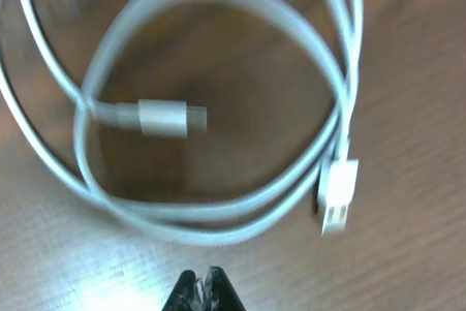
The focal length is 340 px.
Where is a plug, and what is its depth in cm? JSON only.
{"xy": [337, 181], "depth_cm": 13.2}
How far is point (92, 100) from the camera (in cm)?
12.2
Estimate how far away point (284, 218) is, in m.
0.14
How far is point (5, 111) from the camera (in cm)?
12.0
